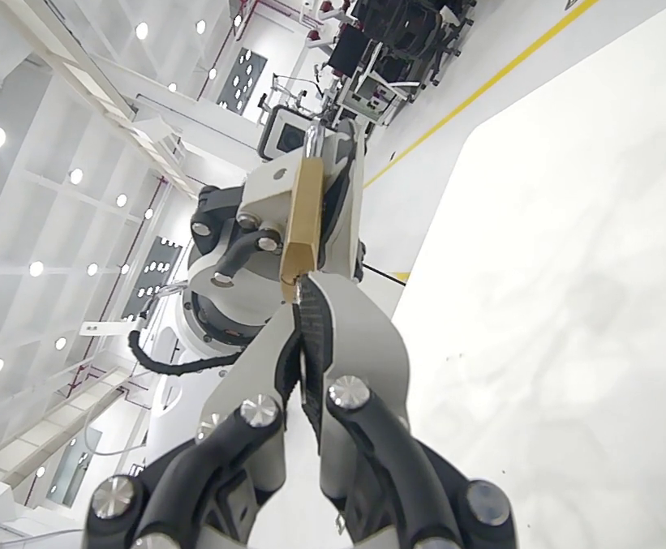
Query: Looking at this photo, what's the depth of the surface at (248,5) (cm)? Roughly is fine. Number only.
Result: 656
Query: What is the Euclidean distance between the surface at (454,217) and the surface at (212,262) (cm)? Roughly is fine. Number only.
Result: 47
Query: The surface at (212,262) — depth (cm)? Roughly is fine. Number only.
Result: 19
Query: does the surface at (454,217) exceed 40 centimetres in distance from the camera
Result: Yep
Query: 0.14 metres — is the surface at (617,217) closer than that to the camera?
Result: Nope
